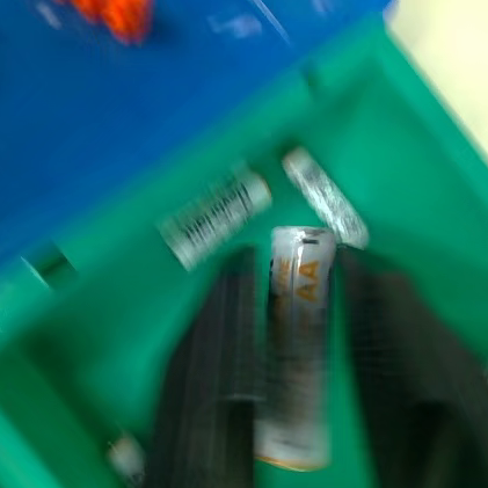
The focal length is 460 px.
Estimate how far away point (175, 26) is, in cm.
20.7
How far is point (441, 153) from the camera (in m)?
0.152
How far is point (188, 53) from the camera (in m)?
0.207
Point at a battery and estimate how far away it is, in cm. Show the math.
Position in the image: (296, 346)
Opposite edges: (291, 468), (298, 226)
Apparent size = sqrt((298 - 291)^2 + (468 - 226)^2) = 242 px
Physical size ≈ 4.9 cm
Distance from the camera = focal length * physical size / apparent size = 460 * 4.9 / 242 = 9.3 cm
